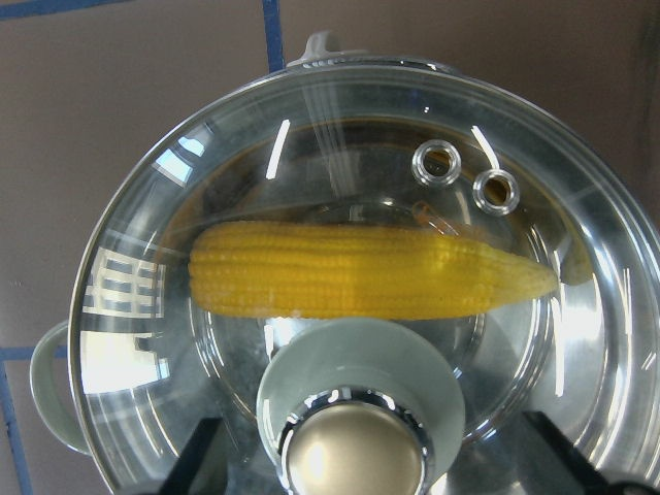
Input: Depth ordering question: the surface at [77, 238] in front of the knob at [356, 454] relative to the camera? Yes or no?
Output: no
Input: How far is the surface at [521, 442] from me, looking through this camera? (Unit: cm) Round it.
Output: I'd say 14 cm.
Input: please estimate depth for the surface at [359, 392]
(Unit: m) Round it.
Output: Somewhere near 0.13 m.
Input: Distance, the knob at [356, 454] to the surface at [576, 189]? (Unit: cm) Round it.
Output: My estimate is 13 cm.
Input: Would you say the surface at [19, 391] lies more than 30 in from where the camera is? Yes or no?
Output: no
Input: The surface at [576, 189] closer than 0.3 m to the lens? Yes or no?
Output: yes
